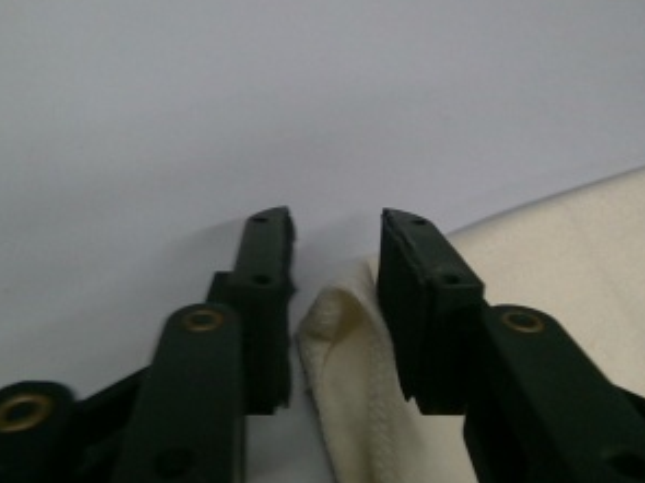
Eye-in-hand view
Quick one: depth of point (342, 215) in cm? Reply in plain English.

12.2 cm.

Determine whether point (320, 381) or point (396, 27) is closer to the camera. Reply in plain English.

Point (320, 381) is closer to the camera.

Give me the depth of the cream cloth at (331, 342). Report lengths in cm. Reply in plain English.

About 9.4 cm.

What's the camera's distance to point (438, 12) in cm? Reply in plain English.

Roughly 16.0 cm.

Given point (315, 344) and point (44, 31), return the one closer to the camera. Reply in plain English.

That's point (315, 344).

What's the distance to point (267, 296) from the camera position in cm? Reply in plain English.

Its depth is about 7.2 cm.

